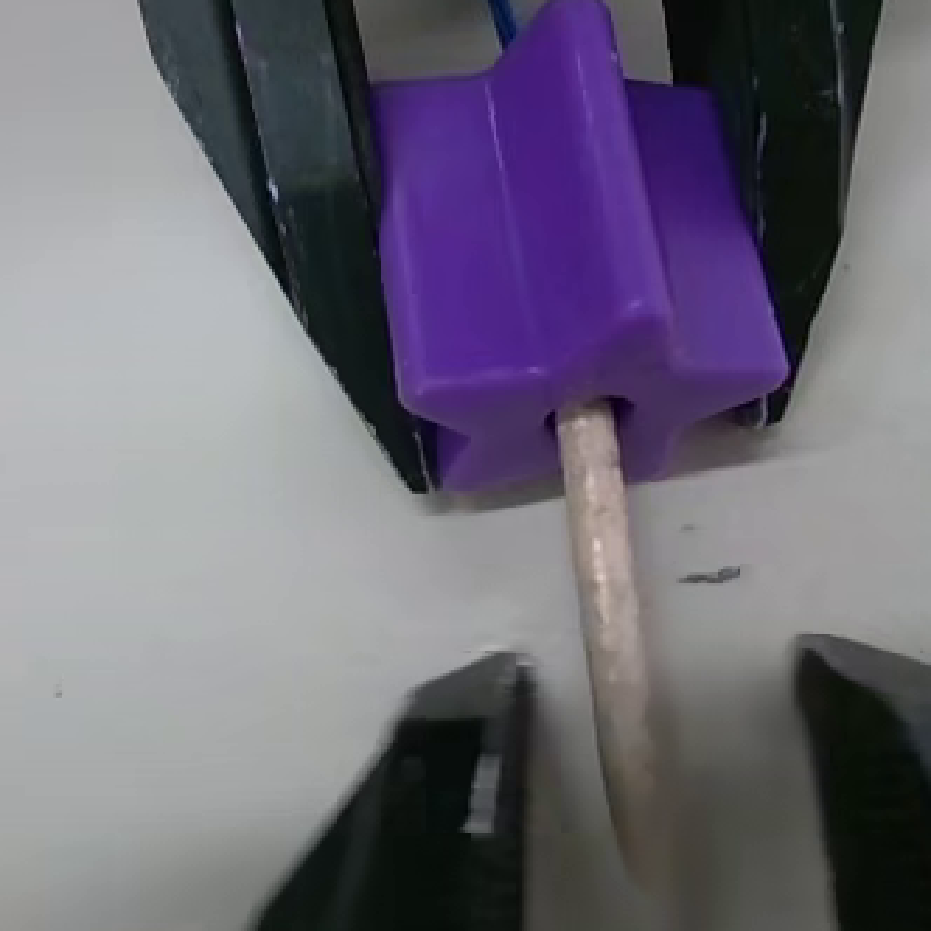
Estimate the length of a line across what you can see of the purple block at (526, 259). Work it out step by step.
Actual size ≈ 3.2 cm
Edge pixels: (387, 301), (736, 196)
Size in the image = √((736 − 387)² + (301 − 196)²) = 364 px
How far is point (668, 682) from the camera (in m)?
0.101
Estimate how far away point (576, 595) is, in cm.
10.4
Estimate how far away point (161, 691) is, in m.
0.102
